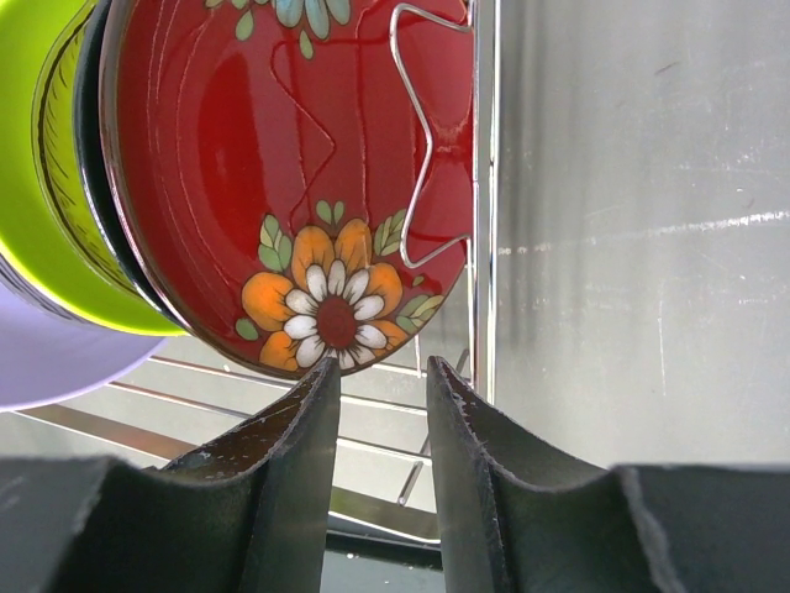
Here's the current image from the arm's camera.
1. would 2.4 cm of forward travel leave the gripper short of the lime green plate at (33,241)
Yes.
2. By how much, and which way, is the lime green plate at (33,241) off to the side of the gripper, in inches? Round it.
Left by 5 in.
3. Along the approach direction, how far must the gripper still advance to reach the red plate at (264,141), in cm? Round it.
~6 cm.
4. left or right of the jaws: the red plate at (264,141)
Left.
